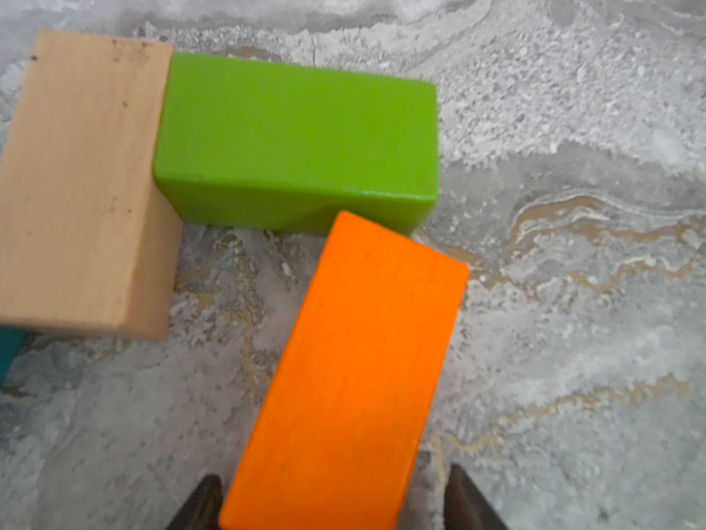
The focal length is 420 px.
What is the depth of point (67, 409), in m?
0.098
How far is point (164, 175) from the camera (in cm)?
8.5
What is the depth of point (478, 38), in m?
0.137
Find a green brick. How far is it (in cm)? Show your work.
Pixel: (284, 146)
Edges: (159, 134), (437, 165)
Span in pixels = sqrt((437 - 159)^2 + (165 - 134)^2) = 280 px
True span: about 5.9 cm
Distance = focal length * true span / span in pixels = 420 * 5.9 / 280 = 8.8 cm
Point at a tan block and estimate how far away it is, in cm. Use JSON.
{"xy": [74, 266], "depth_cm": 7.9}
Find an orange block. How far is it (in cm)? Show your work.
Pixel: (318, 493)
Edges: (277, 371), (423, 429)
Span in pixels = sqrt((423 - 277)^2 + (429 - 371)^2) = 157 px
True span: about 2.9 cm
Distance = focal length * true span / span in pixels = 420 * 2.9 / 157 = 7.8 cm
